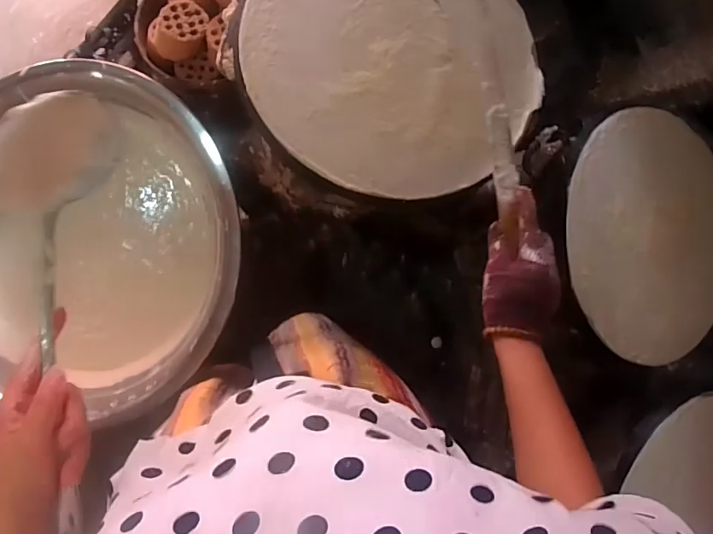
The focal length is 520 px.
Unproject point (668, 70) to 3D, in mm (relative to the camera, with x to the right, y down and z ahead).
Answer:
(615, -384, 832)

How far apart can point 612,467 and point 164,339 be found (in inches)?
29.25

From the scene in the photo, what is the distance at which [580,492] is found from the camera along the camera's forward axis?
421 millimetres

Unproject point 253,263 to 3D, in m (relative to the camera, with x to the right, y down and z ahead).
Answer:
(-0.275, -0.011, 1.384)

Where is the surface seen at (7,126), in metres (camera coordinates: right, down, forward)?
(-0.213, -0.092, 0.264)

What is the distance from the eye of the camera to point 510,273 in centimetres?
51.2

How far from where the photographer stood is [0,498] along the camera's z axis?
0.921 ft

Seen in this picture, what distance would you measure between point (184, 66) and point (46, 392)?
0.796m

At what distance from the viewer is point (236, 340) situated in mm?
1420

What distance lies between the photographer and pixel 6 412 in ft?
0.985

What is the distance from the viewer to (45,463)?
29.5 cm

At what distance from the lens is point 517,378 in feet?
1.625

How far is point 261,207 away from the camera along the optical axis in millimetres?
1379

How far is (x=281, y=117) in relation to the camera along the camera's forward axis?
582 mm

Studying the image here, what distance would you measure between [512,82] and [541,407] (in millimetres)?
394
